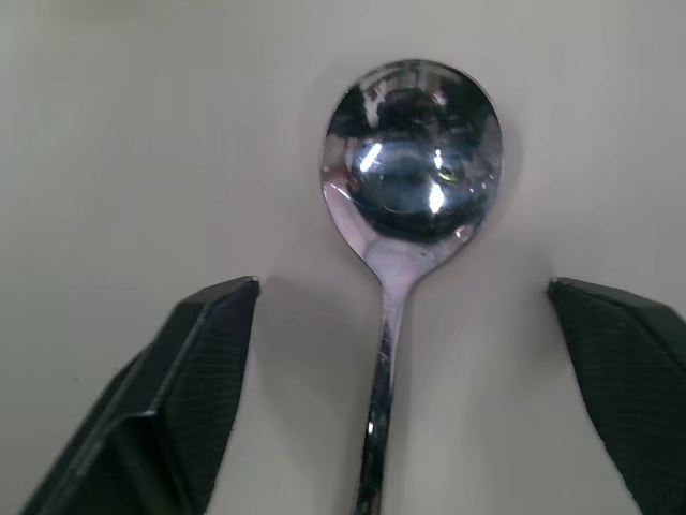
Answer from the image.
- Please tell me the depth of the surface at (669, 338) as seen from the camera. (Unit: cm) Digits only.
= 6.5
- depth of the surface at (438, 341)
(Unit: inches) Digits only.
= 3.8
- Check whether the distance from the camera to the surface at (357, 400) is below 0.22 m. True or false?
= true
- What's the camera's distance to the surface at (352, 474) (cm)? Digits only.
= 9.3
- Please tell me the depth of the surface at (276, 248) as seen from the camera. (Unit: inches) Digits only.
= 4.1
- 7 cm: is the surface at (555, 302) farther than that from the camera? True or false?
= true
